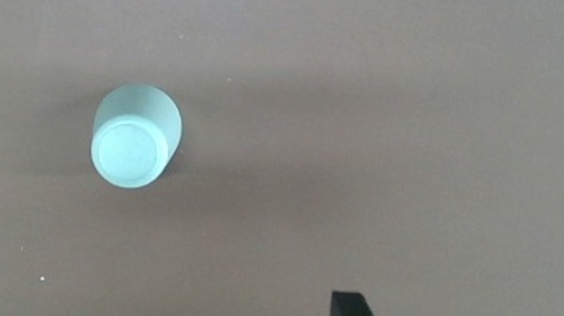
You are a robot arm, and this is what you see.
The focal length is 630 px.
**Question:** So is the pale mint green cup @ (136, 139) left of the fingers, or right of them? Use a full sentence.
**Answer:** The pale mint green cup @ (136, 139) lies to the gripper's left.

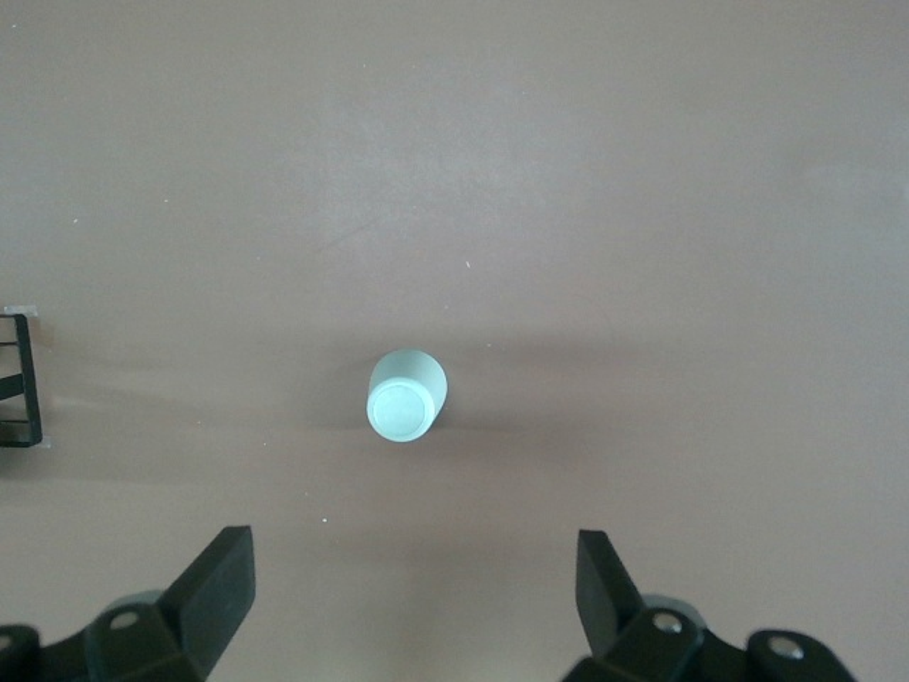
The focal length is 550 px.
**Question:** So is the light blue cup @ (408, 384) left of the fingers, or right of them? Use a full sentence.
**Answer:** The light blue cup @ (408, 384) lies to the gripper's left.

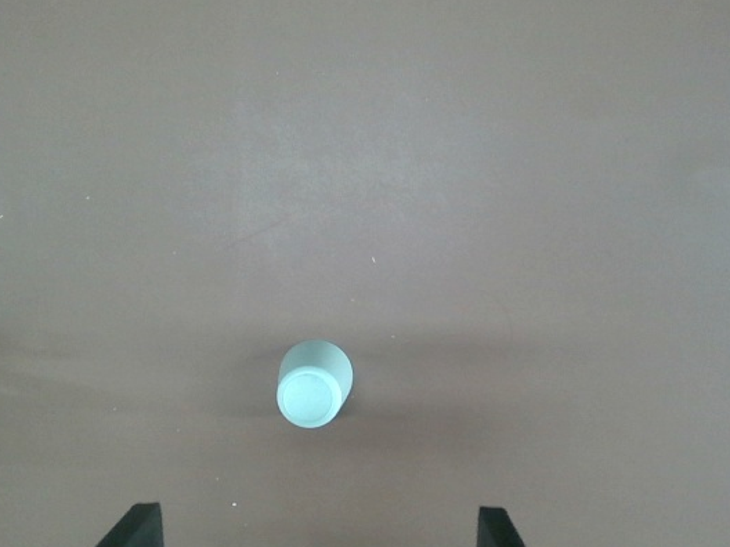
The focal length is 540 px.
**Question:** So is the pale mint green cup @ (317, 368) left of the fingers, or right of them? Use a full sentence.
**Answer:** The pale mint green cup @ (317, 368) lies to the gripper's left.

